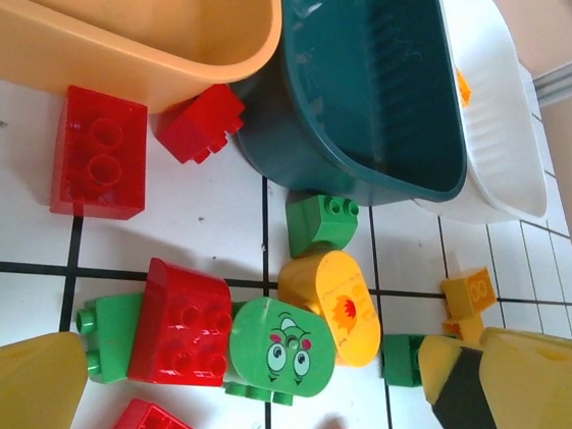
Would you say pixel x=450, y=110 is behind the yellow rounded brick @ x=335, y=302, depth-wise, from the camera's view? (yes/no) -> yes
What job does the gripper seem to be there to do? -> It seems to be sorting toy bricks into containers.
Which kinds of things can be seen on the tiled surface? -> There are red, green and yellow-orange toy bricks, along with orange, dark teal and white containers.
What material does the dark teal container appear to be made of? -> It appears to be made of plastic.
Which one is more in the foreground, the red brick @ x=183, y=322 or the green face brick @ x=279, y=342? -> red brick
